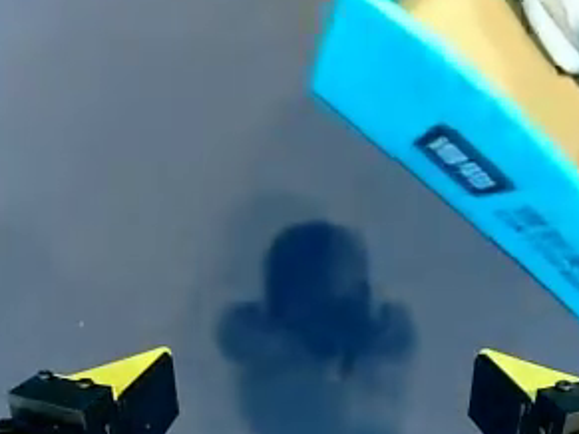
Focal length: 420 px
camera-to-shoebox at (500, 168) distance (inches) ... 7.7
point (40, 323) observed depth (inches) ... 11.0
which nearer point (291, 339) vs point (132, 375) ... point (132, 375)
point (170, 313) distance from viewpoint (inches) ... 11.2
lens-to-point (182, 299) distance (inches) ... 11.2
